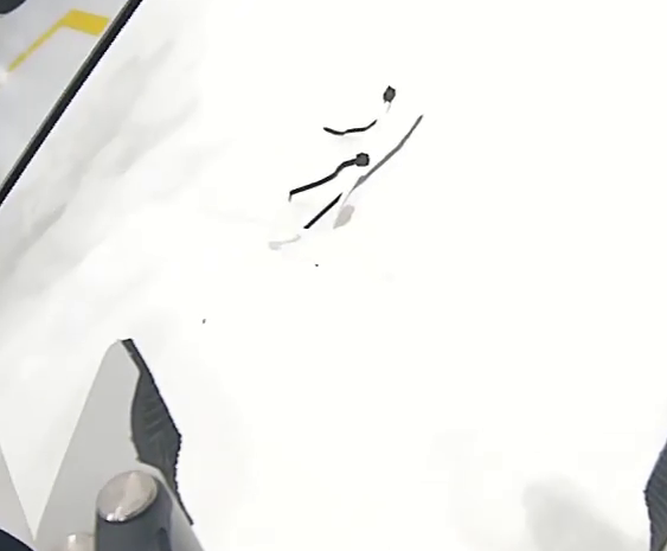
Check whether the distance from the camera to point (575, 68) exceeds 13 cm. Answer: Yep.
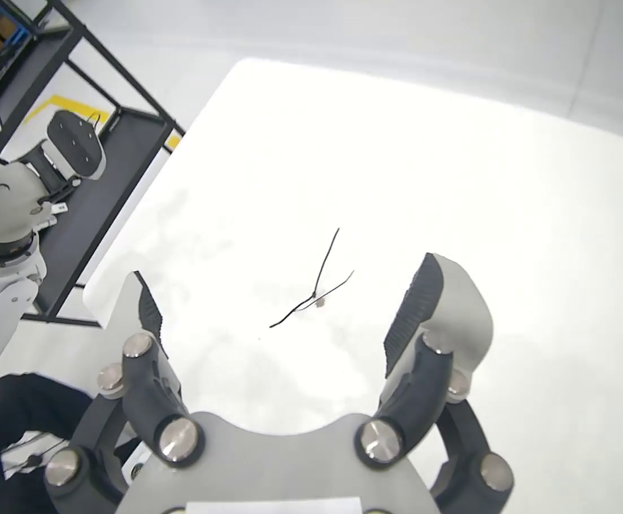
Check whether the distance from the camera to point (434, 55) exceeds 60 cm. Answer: Yep.
